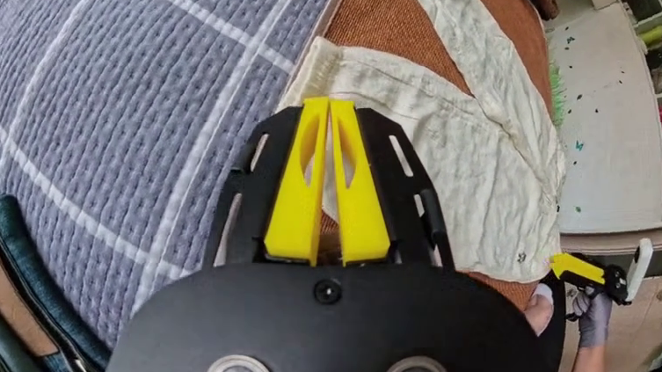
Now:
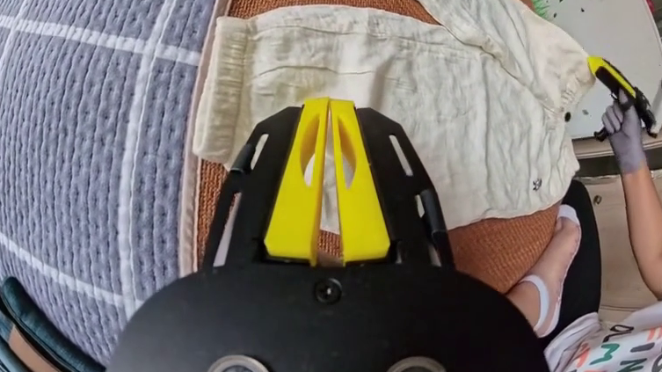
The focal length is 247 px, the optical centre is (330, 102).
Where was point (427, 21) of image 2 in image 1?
[465, 92]
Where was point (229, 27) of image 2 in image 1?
[326, 47]
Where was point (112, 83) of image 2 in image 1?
[213, 61]
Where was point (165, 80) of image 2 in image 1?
[261, 76]
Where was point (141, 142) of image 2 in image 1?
[225, 120]
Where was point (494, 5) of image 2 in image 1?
[519, 91]
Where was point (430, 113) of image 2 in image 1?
[451, 168]
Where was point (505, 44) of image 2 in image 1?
[522, 127]
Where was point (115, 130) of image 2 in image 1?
[202, 101]
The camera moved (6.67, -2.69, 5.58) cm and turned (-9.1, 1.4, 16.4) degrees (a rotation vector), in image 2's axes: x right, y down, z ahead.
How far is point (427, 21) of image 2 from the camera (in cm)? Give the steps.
In image 1: (465, 92)
Lens distortion: too large to triangulate
Estimated depth ≈ 38.8 cm
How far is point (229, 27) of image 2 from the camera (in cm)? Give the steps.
In image 1: (326, 47)
Lens distortion: too large to triangulate
Estimated depth ≈ 23.7 cm
